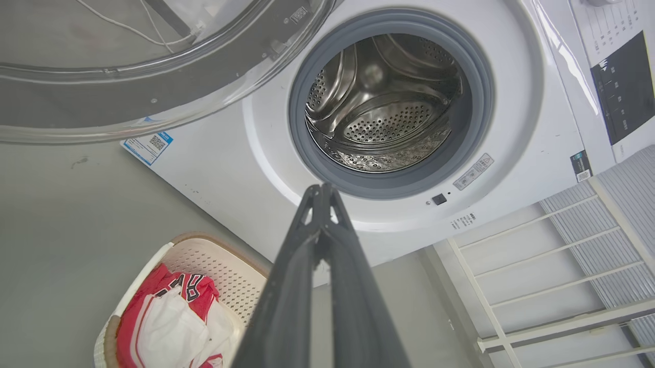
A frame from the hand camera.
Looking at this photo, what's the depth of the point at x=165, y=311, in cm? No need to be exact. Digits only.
38
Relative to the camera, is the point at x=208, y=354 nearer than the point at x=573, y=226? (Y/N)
Y
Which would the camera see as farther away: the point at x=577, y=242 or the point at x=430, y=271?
point at x=430, y=271
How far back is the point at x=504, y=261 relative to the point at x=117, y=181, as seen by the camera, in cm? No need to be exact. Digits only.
99
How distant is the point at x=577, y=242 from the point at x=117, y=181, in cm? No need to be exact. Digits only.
186
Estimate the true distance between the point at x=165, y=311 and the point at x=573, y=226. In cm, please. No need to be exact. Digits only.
177
